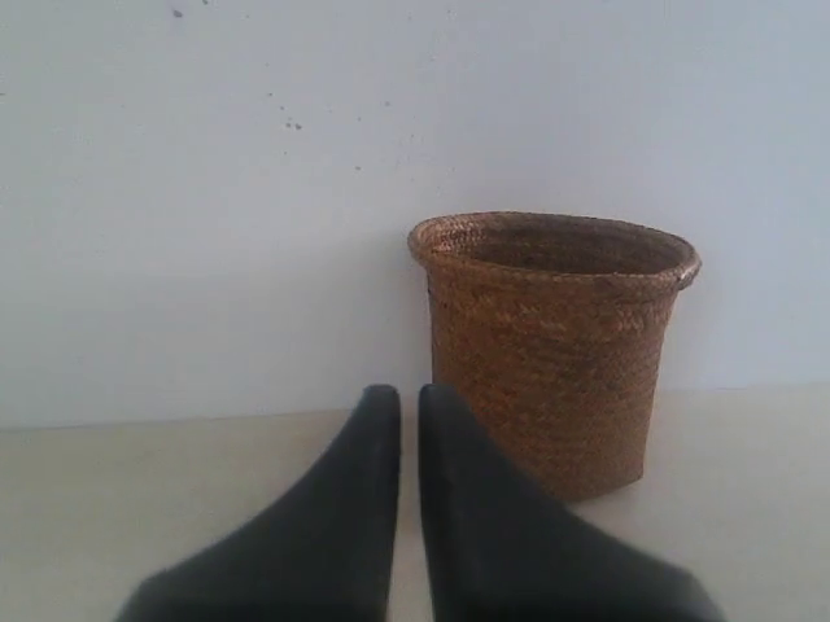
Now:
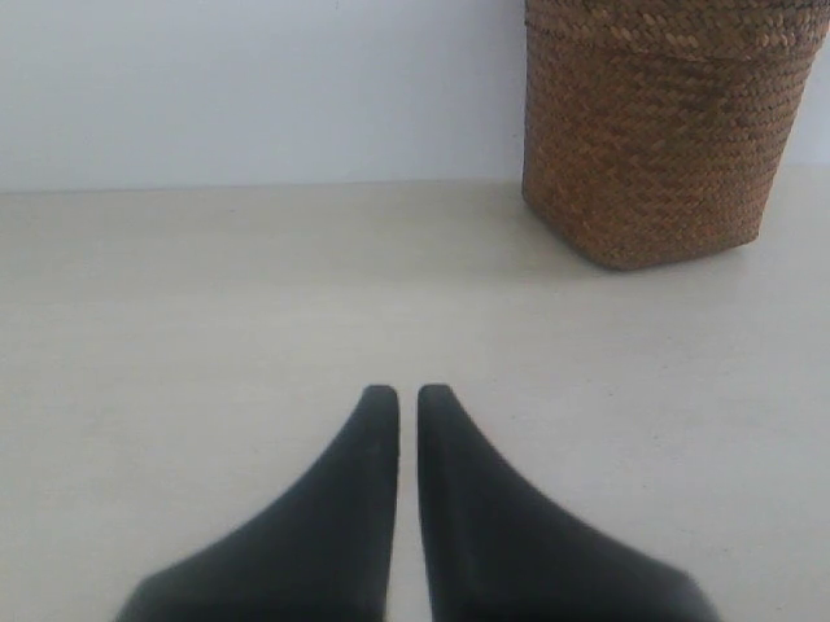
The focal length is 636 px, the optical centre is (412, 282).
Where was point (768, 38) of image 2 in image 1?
[621, 324]
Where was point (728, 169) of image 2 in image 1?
[605, 424]
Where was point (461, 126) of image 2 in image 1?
[375, 364]
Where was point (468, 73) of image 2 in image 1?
[382, 319]
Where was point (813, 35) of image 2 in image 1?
[659, 319]
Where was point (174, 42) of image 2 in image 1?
[107, 296]
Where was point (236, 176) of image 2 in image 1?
[155, 414]
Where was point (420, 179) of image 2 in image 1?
[338, 411]
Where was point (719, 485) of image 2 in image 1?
out of view
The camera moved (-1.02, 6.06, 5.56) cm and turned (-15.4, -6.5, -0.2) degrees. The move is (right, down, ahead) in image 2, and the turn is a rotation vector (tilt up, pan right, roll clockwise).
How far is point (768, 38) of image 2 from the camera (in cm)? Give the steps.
In image 1: (621, 324)
Lens distortion: small
Corrected for the turn = (621, 324) rotated by (15.4, 6.5, 0.2) degrees = (710, 150)
Disparity in y = 150 - 38 = 112 px
Pixels from centre = 150 - 282 = -132 px
Depth = (focal length · move down - pixels from centre · move ahead) / disparity = (636 · 6.06 - (-132) · 5.56) / 112 = (3854.16 - (-733.92)) / 112 = 4588.08 / 112 = 41.0 cm
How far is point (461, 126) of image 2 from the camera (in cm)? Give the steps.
In image 1: (375, 364)
Lens distortion: small
Corrected for the turn = (375, 364) rotated by (15.4, 6.5, 0.2) degrees = (448, 192)
Disparity in y = 192 - 126 = 66 px
Pixels from centre = 192 - 282 = -90 px
Depth = (focal length · move down - pixels from centre · move ahead) / disparity = (636 · 6.06 - (-90) · 5.56) / 66 = (3854.16 - (-500.4)) / 66 = 4354.56 / 66 = 66.0 cm
